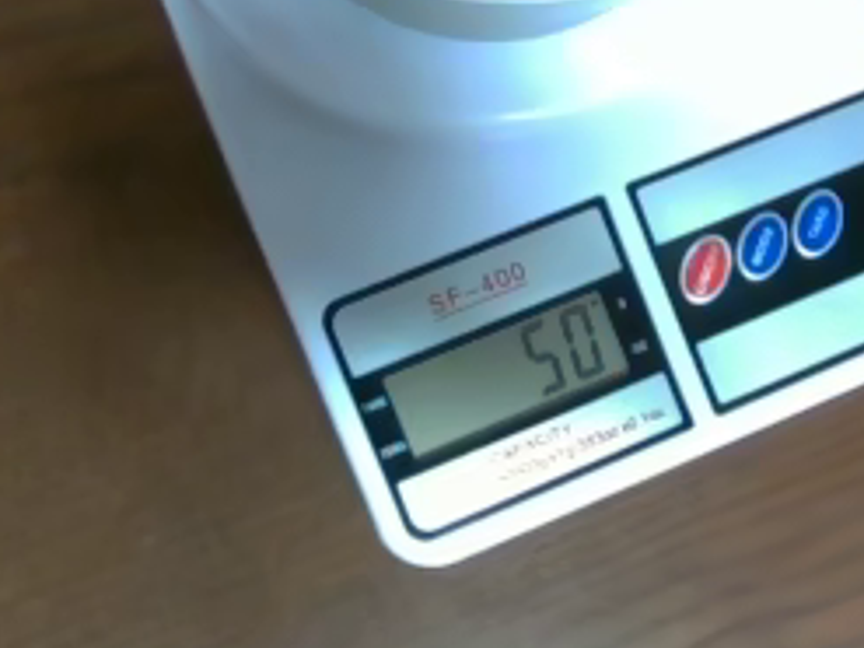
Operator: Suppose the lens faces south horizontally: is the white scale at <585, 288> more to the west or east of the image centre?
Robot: west
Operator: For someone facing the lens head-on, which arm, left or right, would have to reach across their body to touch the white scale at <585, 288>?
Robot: right
